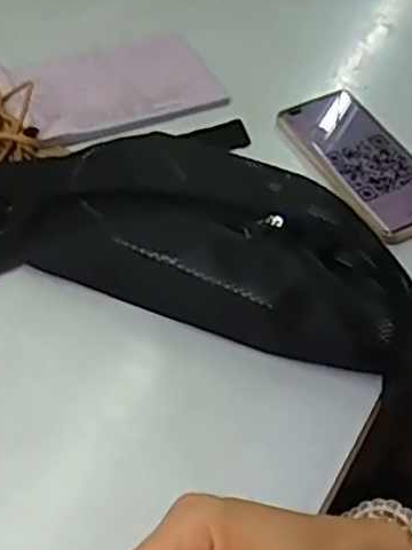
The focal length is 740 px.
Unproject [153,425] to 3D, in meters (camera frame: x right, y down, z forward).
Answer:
(-0.033, 0.097, 0.468)

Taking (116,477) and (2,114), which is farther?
(2,114)

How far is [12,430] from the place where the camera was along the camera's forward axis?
45.5cm

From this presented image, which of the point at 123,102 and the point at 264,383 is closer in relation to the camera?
the point at 264,383

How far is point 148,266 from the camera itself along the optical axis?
1.613 ft

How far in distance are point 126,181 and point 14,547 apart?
0.24m

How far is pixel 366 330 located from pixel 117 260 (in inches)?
6.76

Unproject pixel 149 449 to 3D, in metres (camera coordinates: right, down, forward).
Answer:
(-0.036, 0.111, 0.461)

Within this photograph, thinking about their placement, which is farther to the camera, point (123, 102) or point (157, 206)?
point (123, 102)

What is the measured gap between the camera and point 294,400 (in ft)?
1.58

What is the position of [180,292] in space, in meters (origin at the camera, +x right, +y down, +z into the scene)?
(-0.017, 0.012, 0.492)

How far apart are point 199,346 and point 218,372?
0.03 metres

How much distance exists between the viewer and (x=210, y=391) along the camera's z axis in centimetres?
48.5

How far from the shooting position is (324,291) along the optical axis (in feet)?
1.56

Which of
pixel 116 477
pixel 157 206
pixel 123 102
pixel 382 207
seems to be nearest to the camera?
pixel 116 477

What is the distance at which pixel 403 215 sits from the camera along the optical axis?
578mm

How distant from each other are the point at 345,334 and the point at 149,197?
0.16m

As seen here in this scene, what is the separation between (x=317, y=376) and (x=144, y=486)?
13.5cm

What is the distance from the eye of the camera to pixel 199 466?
46.0cm

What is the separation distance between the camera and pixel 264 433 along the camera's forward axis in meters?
0.47

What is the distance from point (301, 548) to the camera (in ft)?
0.91

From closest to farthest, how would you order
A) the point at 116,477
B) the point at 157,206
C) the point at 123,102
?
the point at 116,477
the point at 157,206
the point at 123,102

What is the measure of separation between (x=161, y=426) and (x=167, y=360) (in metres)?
0.05
